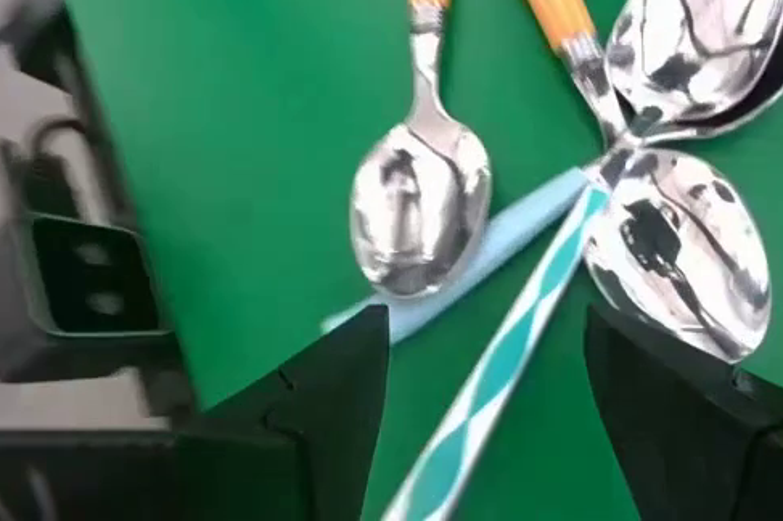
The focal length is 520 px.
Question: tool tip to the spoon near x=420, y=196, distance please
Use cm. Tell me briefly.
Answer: Looks like 4.5cm.

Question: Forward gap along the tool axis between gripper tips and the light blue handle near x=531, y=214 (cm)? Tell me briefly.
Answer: Approximately 4.3cm.

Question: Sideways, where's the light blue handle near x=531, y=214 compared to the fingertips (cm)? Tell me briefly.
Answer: 1.7cm right, approximately.

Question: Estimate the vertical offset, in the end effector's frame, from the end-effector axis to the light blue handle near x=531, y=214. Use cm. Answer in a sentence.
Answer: Shift 0.9cm up to line up.

